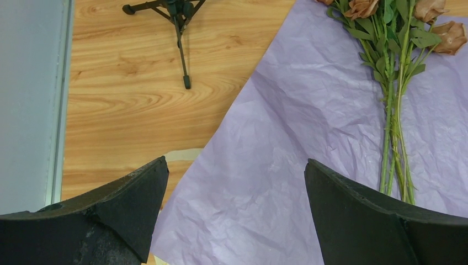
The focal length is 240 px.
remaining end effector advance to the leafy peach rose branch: 26 cm
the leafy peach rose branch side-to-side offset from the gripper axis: right by 22 cm
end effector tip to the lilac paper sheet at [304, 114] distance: 24 cm
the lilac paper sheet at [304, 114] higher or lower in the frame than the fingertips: higher
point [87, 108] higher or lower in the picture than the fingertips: higher
